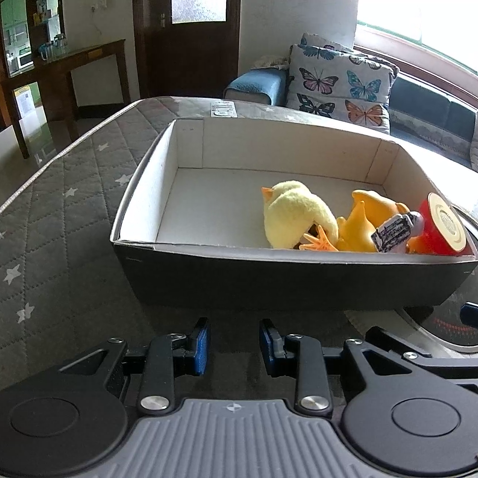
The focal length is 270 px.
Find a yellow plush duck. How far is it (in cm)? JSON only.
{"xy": [296, 217], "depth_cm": 19.6}
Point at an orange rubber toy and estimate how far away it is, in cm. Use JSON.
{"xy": [362, 224], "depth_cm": 20.4}
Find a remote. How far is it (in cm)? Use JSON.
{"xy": [223, 109], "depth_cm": 44.2}
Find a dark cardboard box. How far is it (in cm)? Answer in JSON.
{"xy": [270, 283], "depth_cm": 16.9}
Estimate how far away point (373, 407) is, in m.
0.054
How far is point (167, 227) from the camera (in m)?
0.255
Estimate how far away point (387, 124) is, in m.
1.214
